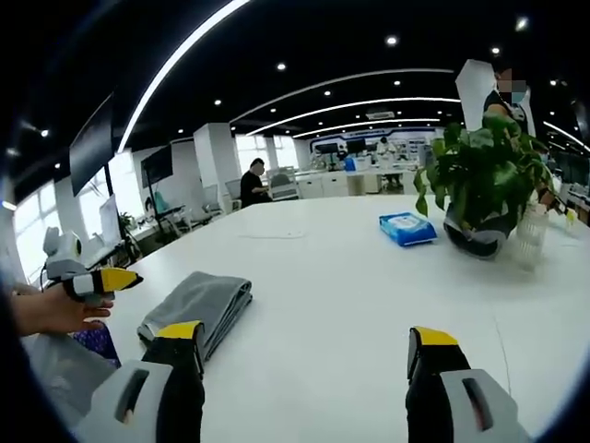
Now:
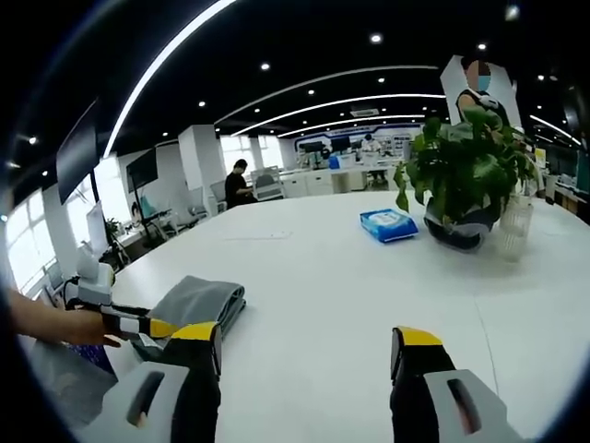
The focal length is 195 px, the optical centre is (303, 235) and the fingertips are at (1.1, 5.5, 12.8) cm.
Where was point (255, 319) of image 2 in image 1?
[261, 314]
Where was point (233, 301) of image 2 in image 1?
[241, 295]
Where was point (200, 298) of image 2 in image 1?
[207, 292]
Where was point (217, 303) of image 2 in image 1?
[224, 297]
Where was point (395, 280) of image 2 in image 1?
[414, 283]
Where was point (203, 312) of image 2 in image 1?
[210, 305]
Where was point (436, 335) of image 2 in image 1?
[452, 335]
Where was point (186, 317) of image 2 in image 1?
[193, 311]
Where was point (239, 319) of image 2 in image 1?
[245, 313]
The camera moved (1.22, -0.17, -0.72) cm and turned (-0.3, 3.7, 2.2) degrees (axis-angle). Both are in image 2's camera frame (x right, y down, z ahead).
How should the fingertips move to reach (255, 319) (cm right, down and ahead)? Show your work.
In image 1: (261, 314)
Lens distortion: small
With the camera's turn undone = (261, 314) rotated by (0.3, -3.7, -2.2) degrees = (251, 316)
Disparity in x = 251 - 255 = -4 px, too small to triangulate
Depth ≈ 27.9 cm
Right of the camera ≈ -7.5 cm
Down from the camera ≈ 13.1 cm
Offset = (right, down, depth) - fingertips = (-7.5, 13.1, 27.9) - (1.1, 5.5, 12.8) = (-8.6, 7.6, 15.1) cm
Between the fingers? no
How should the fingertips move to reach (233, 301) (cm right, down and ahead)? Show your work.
In image 1: (241, 295)
Lens distortion: small
With the camera's turn undone = (241, 295) rotated by (0.3, -3.7, -2.2) degrees = (229, 298)
Disparity in x = 229 - 233 = -4 px, too small to triangulate
Depth ≈ 29.2 cm
Right of the camera ≈ -11.4 cm
Down from the camera ≈ 10.7 cm
Offset = (right, down, depth) - fingertips = (-11.4, 10.7, 29.2) - (1.1, 5.5, 12.8) = (-12.5, 5.2, 16.4) cm
Between the fingers? no
